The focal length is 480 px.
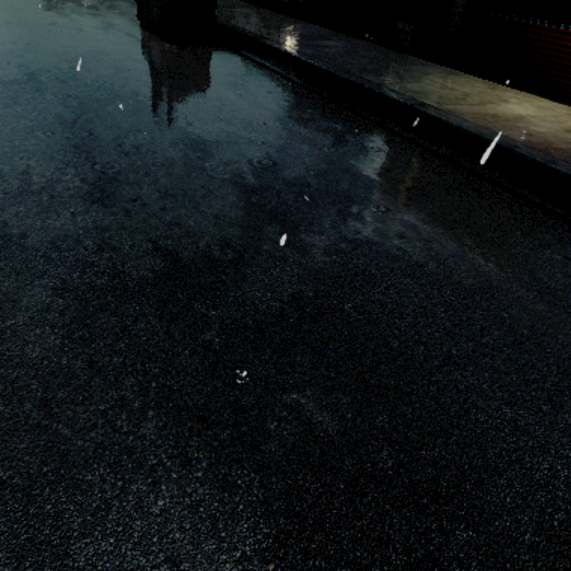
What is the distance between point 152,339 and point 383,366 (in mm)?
1303

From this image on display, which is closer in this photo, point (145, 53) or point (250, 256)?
point (250, 256)

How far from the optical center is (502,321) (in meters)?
3.24

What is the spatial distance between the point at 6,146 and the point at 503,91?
747 centimetres

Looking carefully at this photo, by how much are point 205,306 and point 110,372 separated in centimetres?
77

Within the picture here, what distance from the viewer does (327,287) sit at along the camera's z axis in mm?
3332

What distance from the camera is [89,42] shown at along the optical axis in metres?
9.57

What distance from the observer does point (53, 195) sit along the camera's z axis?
3.99 meters

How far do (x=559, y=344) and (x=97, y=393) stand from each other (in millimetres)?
2763

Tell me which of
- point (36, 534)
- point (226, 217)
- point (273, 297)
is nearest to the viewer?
point (36, 534)

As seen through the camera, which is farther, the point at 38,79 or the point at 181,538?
the point at 38,79

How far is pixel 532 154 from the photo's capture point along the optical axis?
545cm

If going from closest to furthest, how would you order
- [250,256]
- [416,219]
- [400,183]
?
1. [250,256]
2. [416,219]
3. [400,183]

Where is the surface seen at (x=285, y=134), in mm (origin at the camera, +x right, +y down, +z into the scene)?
(-22, -1816, 6057)

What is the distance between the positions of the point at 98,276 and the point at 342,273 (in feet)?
5.51

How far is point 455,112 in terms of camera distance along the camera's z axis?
680 cm

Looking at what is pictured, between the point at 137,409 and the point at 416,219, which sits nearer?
the point at 137,409

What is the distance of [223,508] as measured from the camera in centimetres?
187

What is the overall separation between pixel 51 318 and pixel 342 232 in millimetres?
2338

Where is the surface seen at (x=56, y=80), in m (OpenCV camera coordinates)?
(-3.33, -2.94, 7.01)

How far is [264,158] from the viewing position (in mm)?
5278

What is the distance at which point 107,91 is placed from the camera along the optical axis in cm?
683

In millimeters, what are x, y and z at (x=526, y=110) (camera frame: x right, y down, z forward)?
(3398, -2452, 7322)
